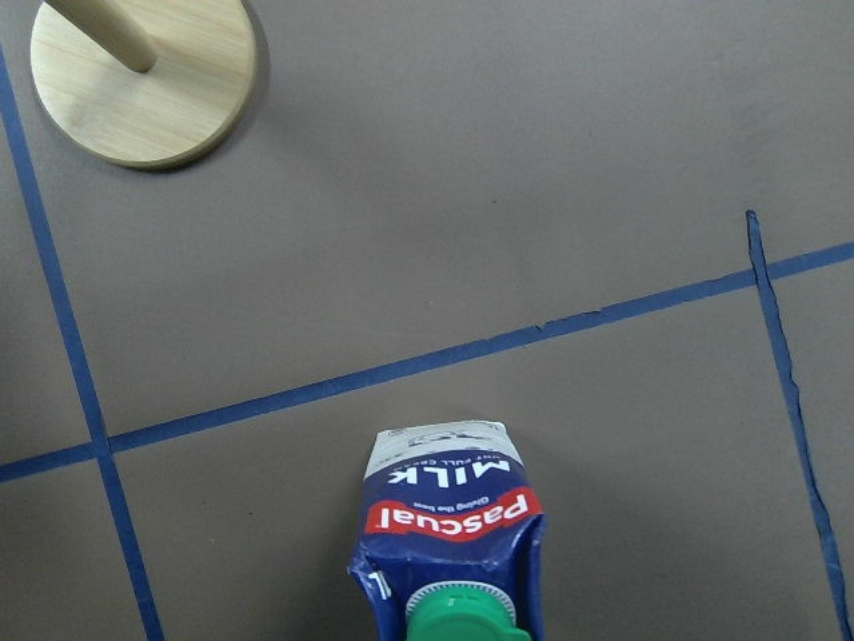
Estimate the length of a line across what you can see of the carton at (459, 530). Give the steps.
True span ~ 5.5 cm
Edges: (362, 530), (543, 530)
Span in the image = 543 - 362 = 181 px
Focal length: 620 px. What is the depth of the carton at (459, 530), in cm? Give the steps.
Distance = focal length * true span / span in the image = 620 * 5.5 / 181 = 18.8 cm
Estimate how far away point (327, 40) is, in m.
0.36
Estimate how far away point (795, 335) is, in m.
0.37
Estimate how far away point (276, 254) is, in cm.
36.2
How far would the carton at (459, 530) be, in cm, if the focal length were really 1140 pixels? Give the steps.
Distance = focal length * true span / span in the image = 1140 * 5.5 / 181 = 34.6 cm
